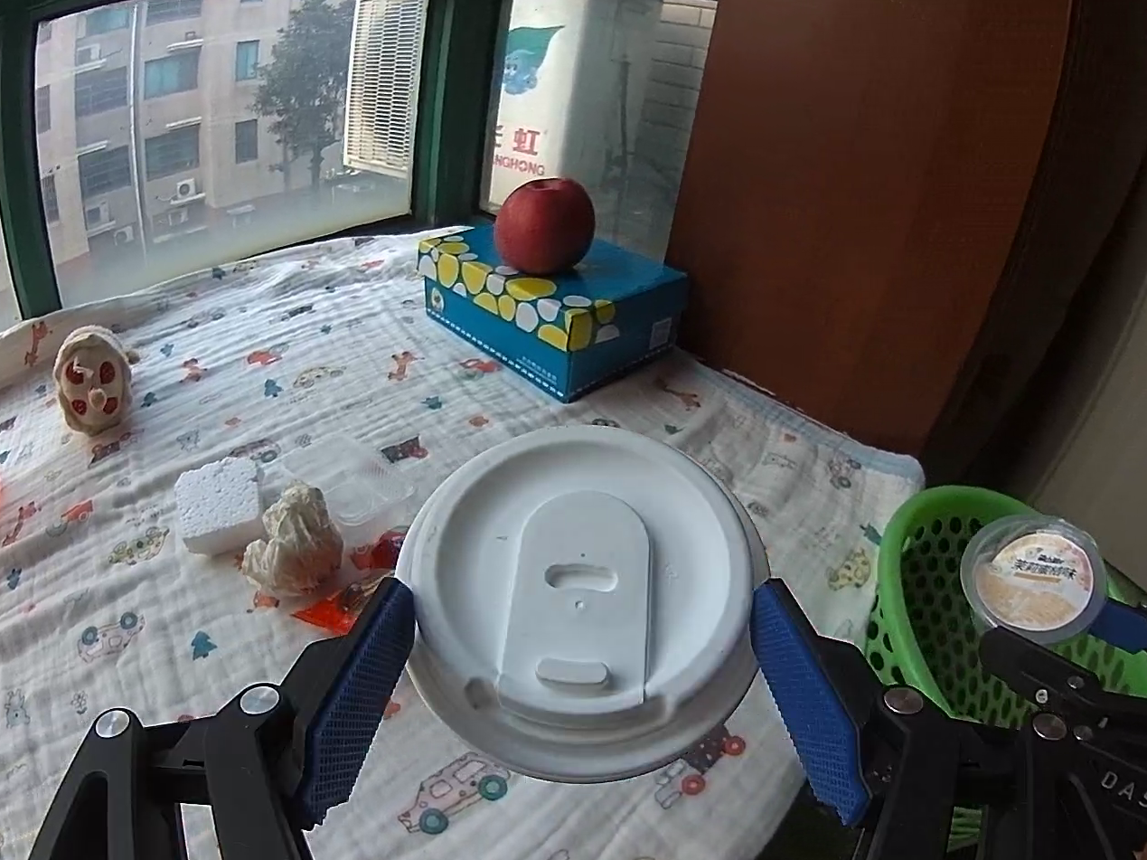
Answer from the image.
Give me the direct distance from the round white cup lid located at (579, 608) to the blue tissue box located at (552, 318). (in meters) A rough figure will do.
They're about 0.33 m apart.

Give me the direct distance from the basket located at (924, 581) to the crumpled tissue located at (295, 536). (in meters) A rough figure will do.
They're about 0.45 m apart.

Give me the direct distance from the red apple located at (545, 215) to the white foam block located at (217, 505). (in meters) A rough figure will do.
They're about 0.33 m apart.

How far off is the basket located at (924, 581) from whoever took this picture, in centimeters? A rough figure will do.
The basket located at (924, 581) sits about 38 cm away.

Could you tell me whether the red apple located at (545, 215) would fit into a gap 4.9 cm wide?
No.

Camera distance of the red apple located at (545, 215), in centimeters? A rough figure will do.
It's 43 cm away.

